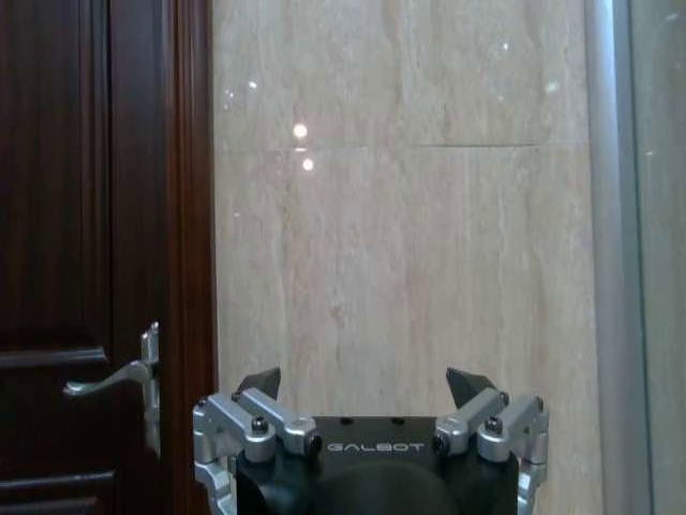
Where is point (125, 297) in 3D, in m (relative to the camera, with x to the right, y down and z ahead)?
(-0.339, 0.041, 0.523)

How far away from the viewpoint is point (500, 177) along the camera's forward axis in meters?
0.471

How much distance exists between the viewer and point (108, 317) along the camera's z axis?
52.1 centimetres

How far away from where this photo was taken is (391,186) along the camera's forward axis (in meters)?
0.459

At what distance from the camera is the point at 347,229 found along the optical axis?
1.487ft

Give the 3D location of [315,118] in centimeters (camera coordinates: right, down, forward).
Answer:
(-4.2, -14.1, 45.3)

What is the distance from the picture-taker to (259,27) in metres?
0.451

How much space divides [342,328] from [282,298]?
3.27 inches

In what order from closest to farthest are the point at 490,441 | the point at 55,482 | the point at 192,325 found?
the point at 490,441
the point at 192,325
the point at 55,482

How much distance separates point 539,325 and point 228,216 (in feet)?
1.413

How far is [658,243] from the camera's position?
17.09 inches

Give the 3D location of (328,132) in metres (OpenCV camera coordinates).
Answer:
(-0.025, -0.128, 0.454)

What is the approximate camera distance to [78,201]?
1.713 feet

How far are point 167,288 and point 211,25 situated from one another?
0.254 m

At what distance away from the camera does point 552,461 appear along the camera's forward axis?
471 millimetres

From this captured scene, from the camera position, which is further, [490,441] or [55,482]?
[55,482]

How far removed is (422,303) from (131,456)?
0.469 metres

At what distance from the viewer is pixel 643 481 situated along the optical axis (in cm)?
43.5

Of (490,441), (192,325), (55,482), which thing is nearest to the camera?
(490,441)

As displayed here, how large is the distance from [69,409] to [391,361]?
1.600 feet

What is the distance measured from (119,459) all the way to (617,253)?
74.5 centimetres

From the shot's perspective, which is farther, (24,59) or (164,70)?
(24,59)
